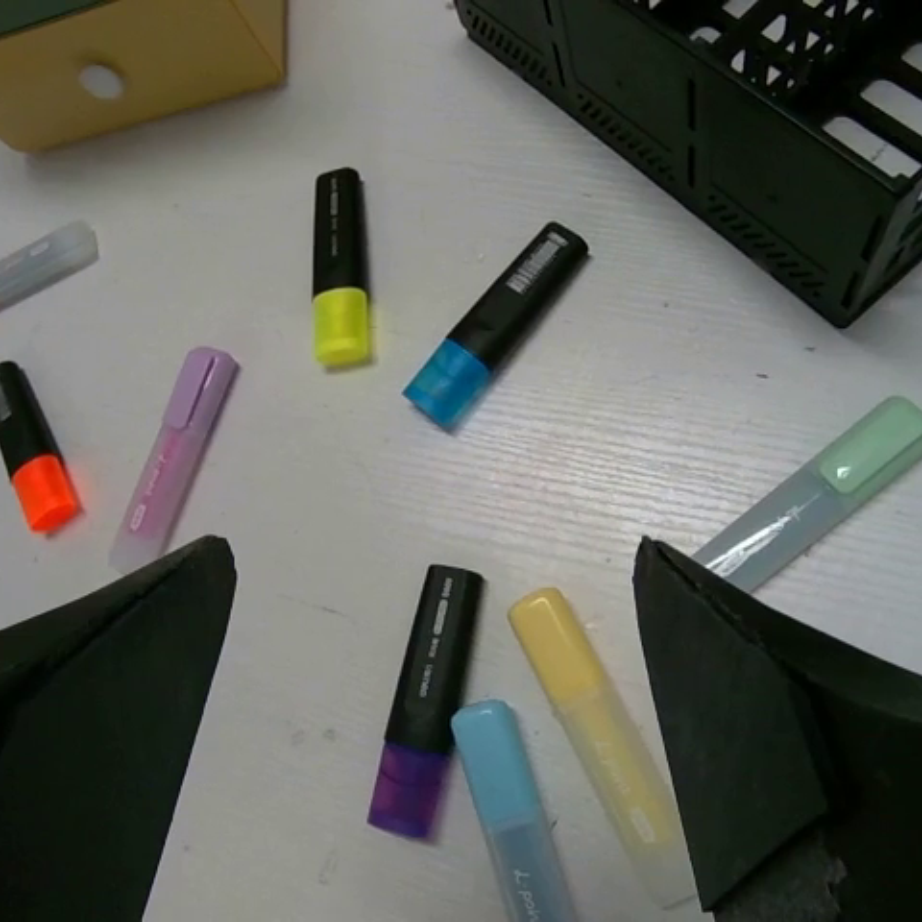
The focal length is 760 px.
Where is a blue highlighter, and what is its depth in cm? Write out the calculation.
Pixel: (492, 331)
Opposite edges: (426, 413), (571, 232)
Apparent size = √((571 - 426)² + (413 - 232)²) = 232 px
Real size ≈ 10.4 cm
Distance from the camera = focal length × real size / apparent size = 760 × 10.4 / 232 = 34.1 cm
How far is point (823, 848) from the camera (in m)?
0.074
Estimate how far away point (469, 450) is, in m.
0.337
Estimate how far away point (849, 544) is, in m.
0.283
